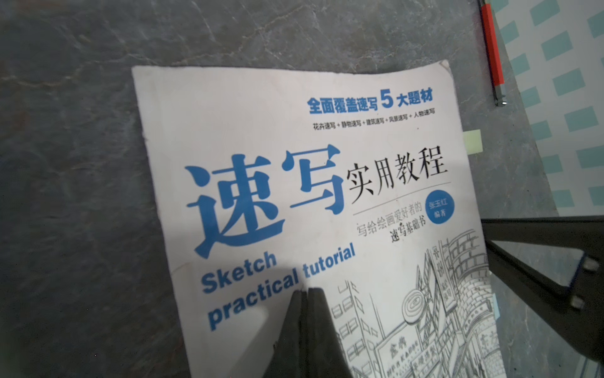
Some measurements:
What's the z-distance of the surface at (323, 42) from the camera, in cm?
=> 15.1 centimeters
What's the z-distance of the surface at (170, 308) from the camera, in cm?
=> 8.6 centimeters
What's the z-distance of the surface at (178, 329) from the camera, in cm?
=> 8.6 centimeters
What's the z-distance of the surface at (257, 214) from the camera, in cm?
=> 9.8 centimeters
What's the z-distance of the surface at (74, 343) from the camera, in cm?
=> 7.3 centimeters
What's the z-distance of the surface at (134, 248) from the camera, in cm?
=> 8.4 centimeters
